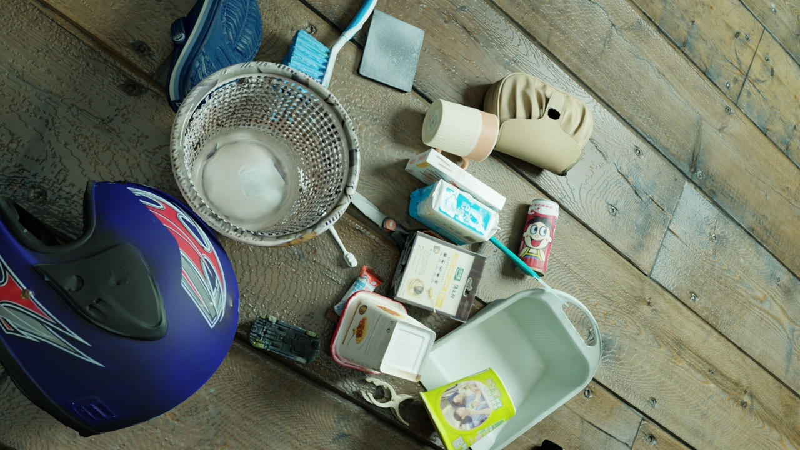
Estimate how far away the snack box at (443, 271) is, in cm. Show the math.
Endpoints: (398, 262), (477, 289)
Actual span ≈ 13.4 cm
Span in pixels = sqrt((477 - 398)^2 + (289 - 262)^2) = 83 px
Focal length ≈ 570 px
Distance from the camera = focal length * actual span / span in pixels = 570 * 13.4 / 83 = 92.0 cm
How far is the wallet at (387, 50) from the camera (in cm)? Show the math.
Endpoints: (400, 20), (383, 83)
Actual span ≈ 11.1 cm
Span in pixels = sqrt((400 - 383)^2 + (83 - 20)^2) = 65 px
Distance from the camera = focal length * actual span / span in pixels = 570 * 11.1 / 65 = 97.3 cm
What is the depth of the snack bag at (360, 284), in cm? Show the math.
Endpoints: (328, 318), (374, 272)
Actual span ≈ 10.0 cm
Span in pixels = sqrt((374 - 328)^2 + (318 - 272)^2) = 65 px
Distance from the camera = focal length * actual span / span in pixels = 570 * 10.0 / 65 = 87.7 cm
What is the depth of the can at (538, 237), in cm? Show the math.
Endpoints: (547, 199), (531, 268)
Actual span ≈ 12.8 cm
Span in pixels = sqrt((547 - 531)^2 + (268 - 199)^2) = 71 px
Distance from the camera = focal length * actual span / span in pixels = 570 * 12.8 / 71 = 102.8 cm
